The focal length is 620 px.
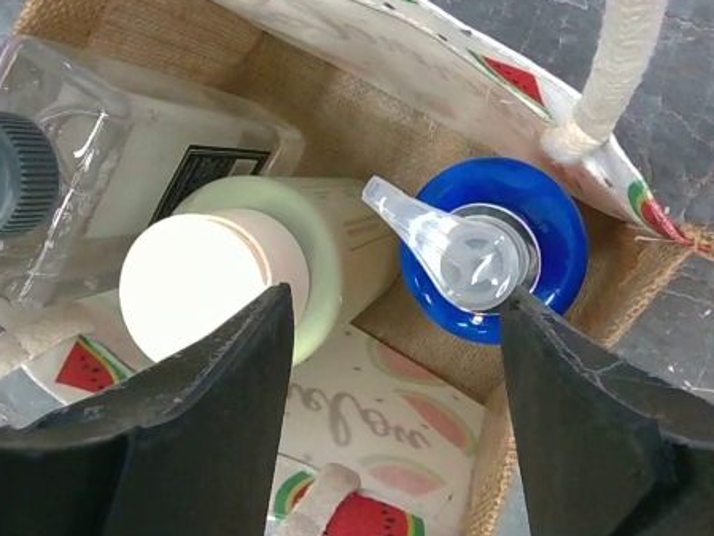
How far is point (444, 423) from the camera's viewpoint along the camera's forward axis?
0.273 metres

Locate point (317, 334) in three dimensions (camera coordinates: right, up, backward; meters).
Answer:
(-0.013, -0.022, -0.208)

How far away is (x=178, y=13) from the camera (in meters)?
0.243

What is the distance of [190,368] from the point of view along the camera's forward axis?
0.097 m

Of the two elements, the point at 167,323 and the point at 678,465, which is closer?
the point at 678,465

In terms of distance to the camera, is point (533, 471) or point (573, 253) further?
point (573, 253)

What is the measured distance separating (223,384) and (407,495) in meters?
0.139

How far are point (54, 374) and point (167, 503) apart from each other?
15.9 centimetres

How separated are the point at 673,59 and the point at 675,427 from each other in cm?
26.4

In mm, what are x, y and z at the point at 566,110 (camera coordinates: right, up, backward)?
(54, 41, -155)

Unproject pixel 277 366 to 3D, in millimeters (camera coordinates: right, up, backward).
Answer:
(-17, -21, -134)

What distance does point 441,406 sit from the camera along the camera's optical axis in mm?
288

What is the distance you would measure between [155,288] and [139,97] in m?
0.056

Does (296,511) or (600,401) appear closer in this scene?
(600,401)

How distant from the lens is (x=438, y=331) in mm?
323

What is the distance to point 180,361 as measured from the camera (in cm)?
10.1

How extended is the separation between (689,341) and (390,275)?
0.491 feet

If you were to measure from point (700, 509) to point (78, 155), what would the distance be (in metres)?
0.174

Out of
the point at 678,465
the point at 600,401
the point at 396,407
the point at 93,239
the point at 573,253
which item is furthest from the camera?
the point at 396,407

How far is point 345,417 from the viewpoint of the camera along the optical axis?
250 mm

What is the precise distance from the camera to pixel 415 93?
0.916ft

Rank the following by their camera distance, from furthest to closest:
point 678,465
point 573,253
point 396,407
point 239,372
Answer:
point 396,407 → point 573,253 → point 239,372 → point 678,465

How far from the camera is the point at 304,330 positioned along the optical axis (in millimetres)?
203
